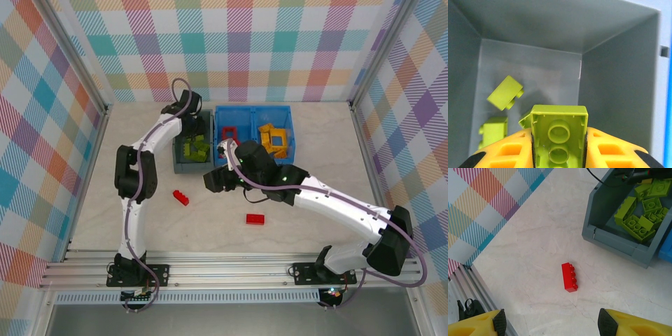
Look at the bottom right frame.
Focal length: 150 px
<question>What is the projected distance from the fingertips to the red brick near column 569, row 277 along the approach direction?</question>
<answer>22.6 cm</answer>
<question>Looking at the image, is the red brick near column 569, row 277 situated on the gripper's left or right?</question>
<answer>right</answer>
